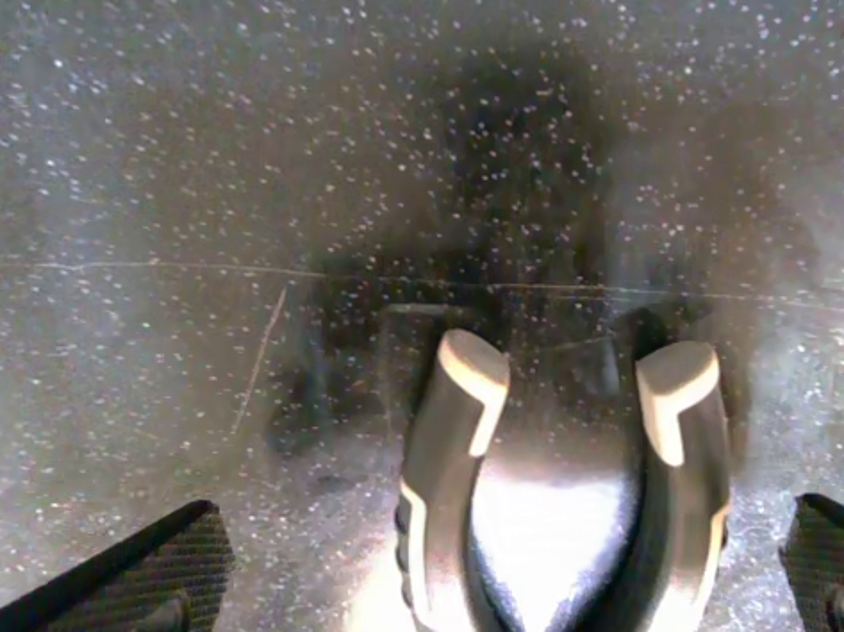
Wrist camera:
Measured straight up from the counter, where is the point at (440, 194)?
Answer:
It's 0.0 centimeters up.
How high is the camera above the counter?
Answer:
The camera is at 9.4 centimeters.
